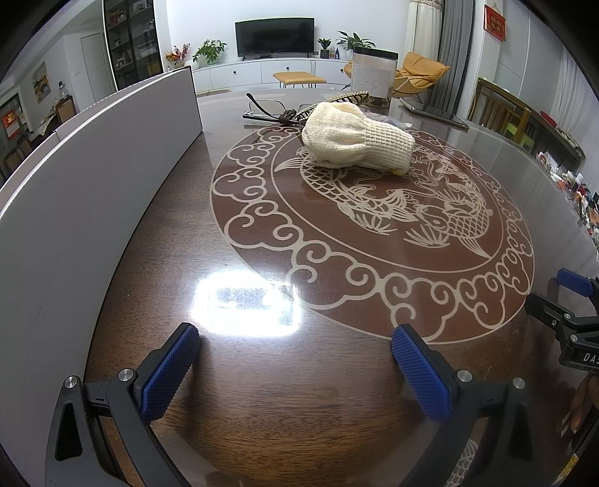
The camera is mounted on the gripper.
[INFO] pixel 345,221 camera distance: 16.2 centimetres
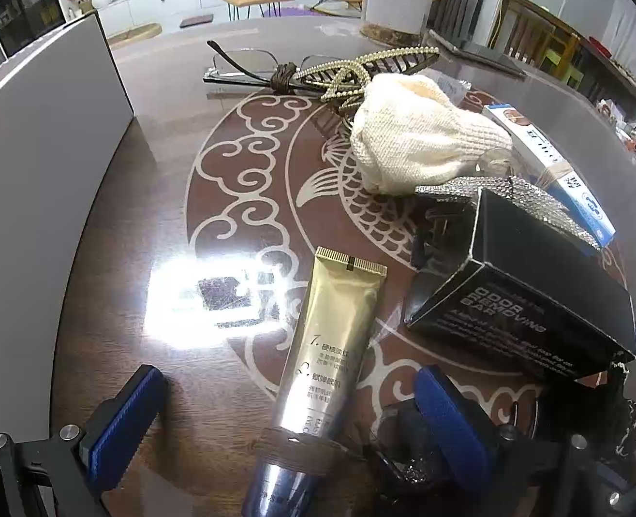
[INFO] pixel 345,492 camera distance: 8.8 centimetres
